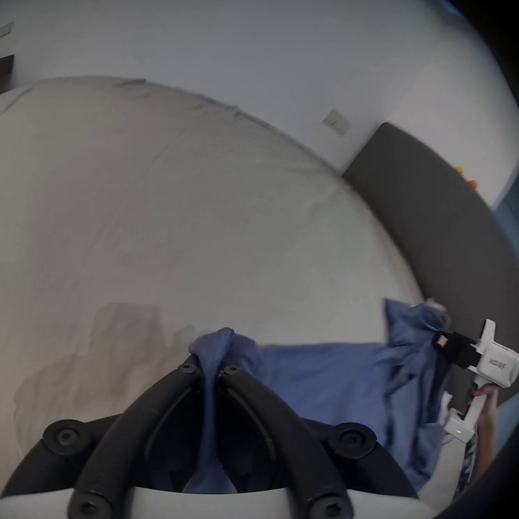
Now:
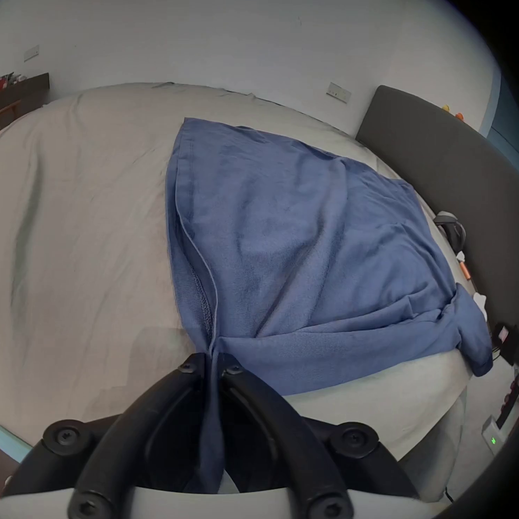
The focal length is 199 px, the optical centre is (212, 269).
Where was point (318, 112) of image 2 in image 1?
[303, 139]
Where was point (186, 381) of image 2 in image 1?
on the gripper
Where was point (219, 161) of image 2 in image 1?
hidden
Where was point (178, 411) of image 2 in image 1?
on the gripper
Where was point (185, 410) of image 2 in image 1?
on the gripper
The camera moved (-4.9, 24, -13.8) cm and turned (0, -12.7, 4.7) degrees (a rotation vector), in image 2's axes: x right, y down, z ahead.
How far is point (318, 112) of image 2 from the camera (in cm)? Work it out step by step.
Same point in image 1: (303, 139)
Lens distortion: too large to triangulate
Depth by eye: about 92.5 cm
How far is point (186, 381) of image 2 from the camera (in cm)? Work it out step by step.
Same point in image 1: it moves with the camera, so can't triangulate
Depth by eye: about 7.7 cm
